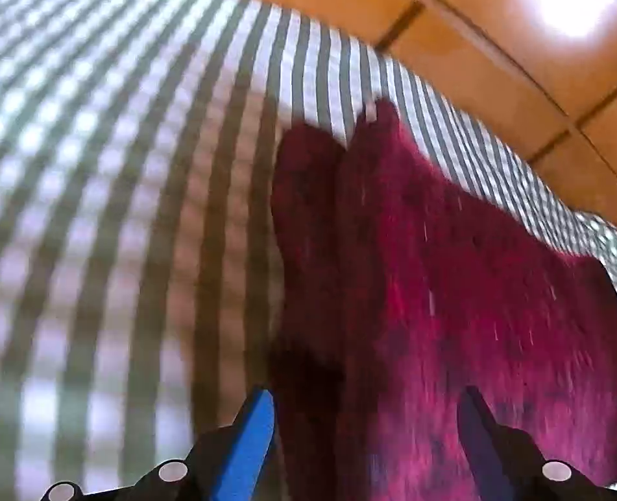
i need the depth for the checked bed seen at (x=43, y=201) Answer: about 0.174 m
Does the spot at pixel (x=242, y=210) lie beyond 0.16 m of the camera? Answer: yes
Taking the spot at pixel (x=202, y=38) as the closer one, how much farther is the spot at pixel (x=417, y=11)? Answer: about 0.153 m
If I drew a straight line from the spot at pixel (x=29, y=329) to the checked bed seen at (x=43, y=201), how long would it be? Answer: about 0.072 m
